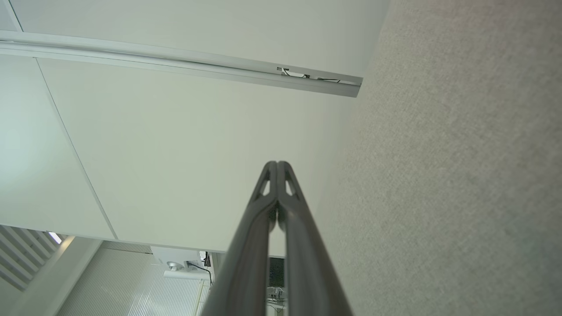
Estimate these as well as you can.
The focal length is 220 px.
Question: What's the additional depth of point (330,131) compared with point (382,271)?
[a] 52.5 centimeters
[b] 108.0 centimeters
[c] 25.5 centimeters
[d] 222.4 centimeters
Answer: a

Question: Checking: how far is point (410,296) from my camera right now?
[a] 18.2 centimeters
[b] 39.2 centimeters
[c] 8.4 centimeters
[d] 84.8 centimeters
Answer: a

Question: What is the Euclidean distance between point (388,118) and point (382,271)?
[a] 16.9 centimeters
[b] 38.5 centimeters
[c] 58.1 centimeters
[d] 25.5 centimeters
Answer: a

